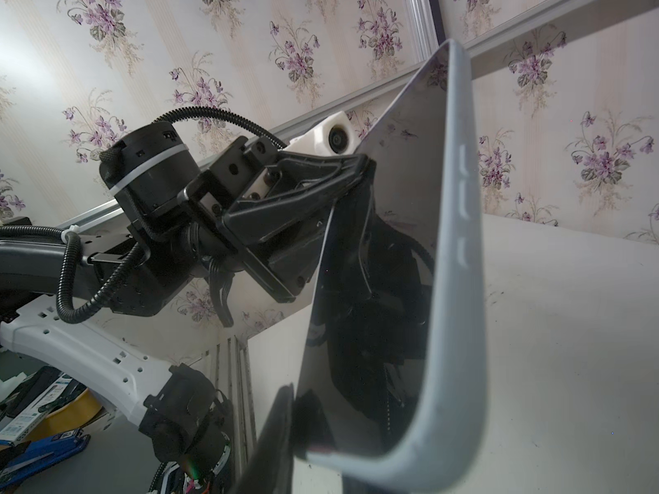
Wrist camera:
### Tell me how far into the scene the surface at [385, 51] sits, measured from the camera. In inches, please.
27.4 inches

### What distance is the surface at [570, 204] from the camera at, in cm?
60.0 centimeters

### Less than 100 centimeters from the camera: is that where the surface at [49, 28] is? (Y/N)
Y

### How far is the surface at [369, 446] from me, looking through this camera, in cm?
6.4 centimeters

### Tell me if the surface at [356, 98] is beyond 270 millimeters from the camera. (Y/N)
Y

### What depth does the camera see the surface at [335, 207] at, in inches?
5.5 inches

